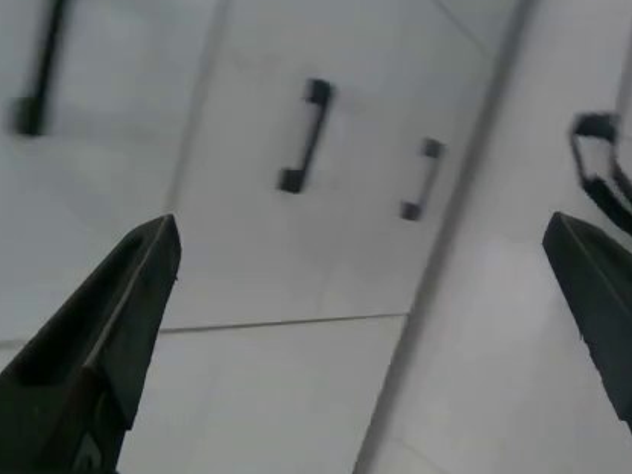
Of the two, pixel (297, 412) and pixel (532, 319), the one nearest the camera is pixel (297, 412).
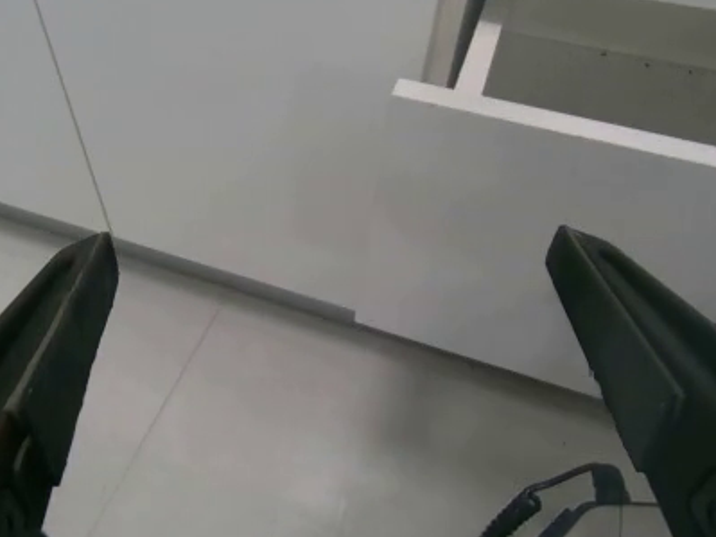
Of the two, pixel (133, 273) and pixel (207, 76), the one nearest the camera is pixel (207, 76).
